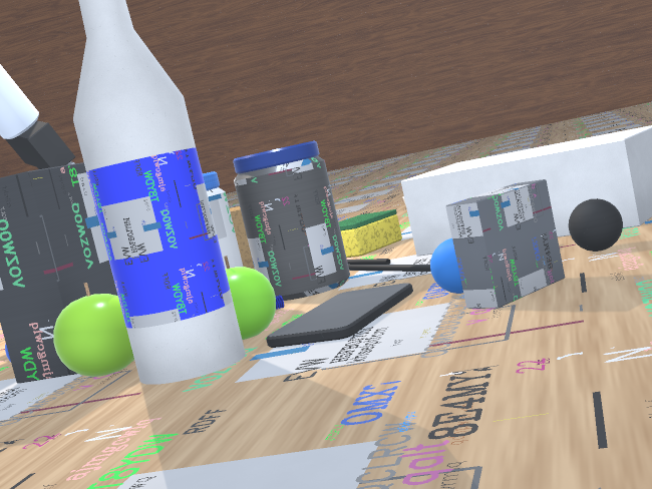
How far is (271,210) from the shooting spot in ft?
2.844

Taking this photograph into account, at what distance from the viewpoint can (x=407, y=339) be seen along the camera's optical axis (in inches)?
24.09

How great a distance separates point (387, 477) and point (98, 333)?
1.206 feet

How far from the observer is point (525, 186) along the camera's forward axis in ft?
2.195

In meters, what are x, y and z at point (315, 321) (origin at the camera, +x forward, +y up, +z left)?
(0.702, -0.056, 0.008)

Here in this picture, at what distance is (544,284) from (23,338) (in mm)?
406

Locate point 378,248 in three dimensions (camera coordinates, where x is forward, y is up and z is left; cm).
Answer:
(111.0, -0.4, -6.1)

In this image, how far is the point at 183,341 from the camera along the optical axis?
25.12 inches

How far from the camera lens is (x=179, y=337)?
637 mm

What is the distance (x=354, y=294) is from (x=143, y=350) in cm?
20.2

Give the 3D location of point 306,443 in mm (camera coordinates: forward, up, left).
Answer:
(443, -93, 9)

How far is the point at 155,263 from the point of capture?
0.632m

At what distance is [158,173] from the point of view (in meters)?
0.629

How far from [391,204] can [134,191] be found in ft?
3.645

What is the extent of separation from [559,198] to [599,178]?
0.139 ft

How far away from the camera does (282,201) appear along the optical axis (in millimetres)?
864

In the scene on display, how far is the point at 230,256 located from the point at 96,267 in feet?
0.380

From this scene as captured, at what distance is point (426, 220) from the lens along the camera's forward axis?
96.6 centimetres
